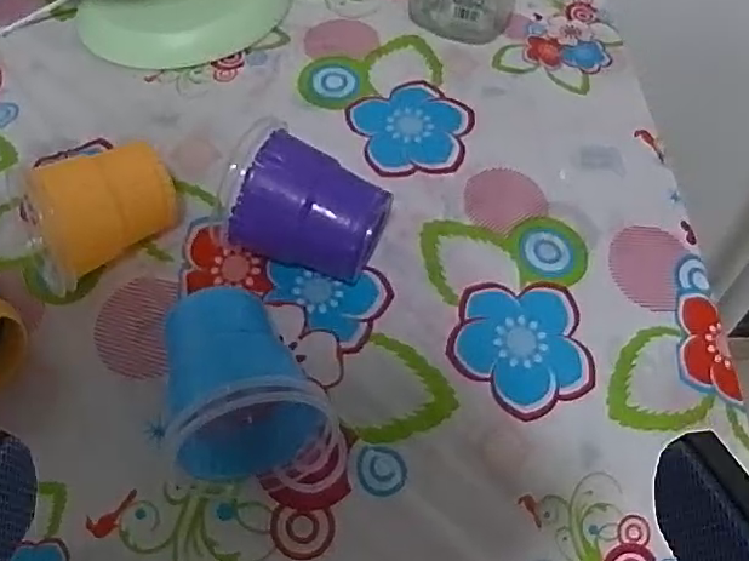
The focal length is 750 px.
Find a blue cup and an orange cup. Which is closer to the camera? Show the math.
Blue cup: at (239, 384), depth: about 30.1 cm
Orange cup: at (99, 199), depth: about 38.2 cm
Comparison: 30.1 < 38.2
Closer: blue cup
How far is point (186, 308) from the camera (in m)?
0.347
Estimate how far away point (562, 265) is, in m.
0.428
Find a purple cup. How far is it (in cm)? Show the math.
Location: (309, 205)
Endpoints: (240, 177), (377, 246)
Size in pixels = sqrt((377 - 240)^2 + (246 - 177)^2) = 153 px
Real size: about 7.8 cm
Depth = focal length * real size / size in pixels = 750 * 7.8 / 153 = 38.2 cm
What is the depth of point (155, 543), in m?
0.320
